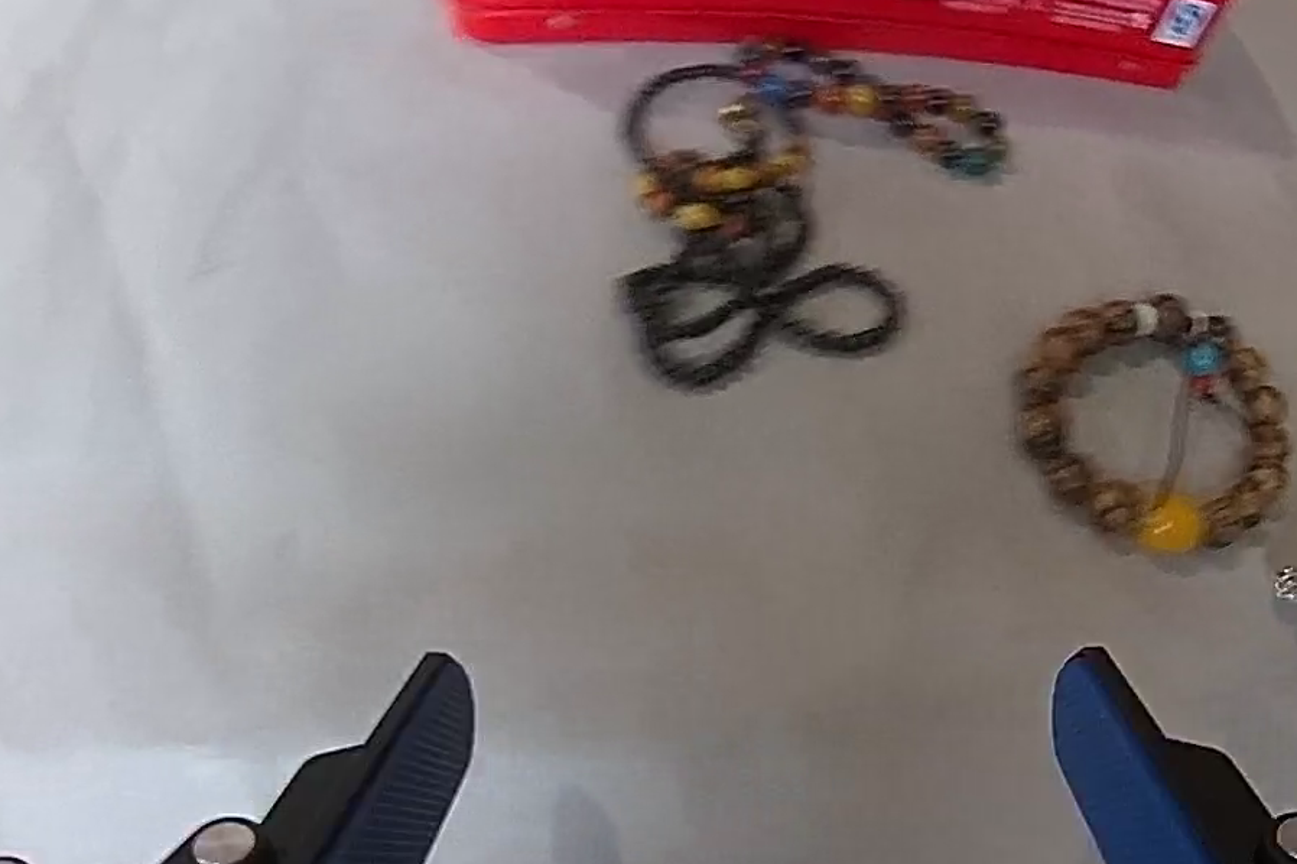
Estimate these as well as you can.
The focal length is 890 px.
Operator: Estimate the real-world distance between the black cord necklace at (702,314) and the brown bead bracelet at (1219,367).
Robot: 132 millimetres
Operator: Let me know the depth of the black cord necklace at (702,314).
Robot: 194 millimetres
